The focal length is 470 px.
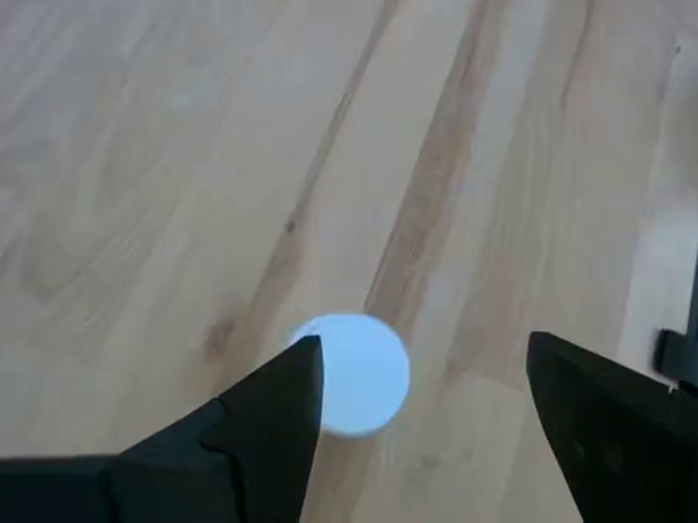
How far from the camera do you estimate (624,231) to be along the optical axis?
26.6 centimetres

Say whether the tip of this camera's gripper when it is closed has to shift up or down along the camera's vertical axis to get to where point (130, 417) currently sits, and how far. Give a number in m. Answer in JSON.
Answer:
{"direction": "down", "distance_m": 0.042}

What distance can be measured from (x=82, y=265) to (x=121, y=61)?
9.4cm

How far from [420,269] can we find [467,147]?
0.075m

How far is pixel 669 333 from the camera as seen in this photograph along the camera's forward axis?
9.92 inches

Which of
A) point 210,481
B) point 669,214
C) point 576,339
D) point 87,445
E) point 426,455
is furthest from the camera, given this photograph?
point 669,214

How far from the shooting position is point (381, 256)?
22.9cm

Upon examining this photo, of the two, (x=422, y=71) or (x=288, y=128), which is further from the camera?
(x=422, y=71)

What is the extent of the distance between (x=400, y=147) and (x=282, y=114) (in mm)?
61

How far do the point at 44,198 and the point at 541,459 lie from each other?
0.838 feet

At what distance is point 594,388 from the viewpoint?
76mm

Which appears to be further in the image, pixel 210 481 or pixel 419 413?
pixel 419 413

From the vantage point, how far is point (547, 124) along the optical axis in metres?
0.268

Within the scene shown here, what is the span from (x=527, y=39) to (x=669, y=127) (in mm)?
111

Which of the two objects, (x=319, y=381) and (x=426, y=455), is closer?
(x=319, y=381)

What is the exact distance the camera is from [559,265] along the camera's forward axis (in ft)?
0.825

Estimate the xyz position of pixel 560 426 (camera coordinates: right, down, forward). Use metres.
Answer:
(0.041, 0.032, 0.088)

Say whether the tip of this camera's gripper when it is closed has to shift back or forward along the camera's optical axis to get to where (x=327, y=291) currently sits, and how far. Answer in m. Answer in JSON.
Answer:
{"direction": "forward", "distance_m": 0.111}

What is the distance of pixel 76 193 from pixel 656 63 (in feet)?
1.141

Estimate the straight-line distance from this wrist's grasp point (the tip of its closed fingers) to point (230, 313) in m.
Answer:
0.121

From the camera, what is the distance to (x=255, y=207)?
0.721 feet

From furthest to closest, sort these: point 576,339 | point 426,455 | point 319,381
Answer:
point 576,339 → point 426,455 → point 319,381

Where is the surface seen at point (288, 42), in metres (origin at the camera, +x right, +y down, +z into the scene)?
(-0.030, -0.110, 0.240)

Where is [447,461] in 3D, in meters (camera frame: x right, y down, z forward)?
(0.046, 0.094, 0.217)

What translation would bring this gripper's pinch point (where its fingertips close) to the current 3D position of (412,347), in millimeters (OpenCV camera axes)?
(13, 21, 115)

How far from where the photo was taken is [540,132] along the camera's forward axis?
0.266 meters

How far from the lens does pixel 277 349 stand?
21.0 cm
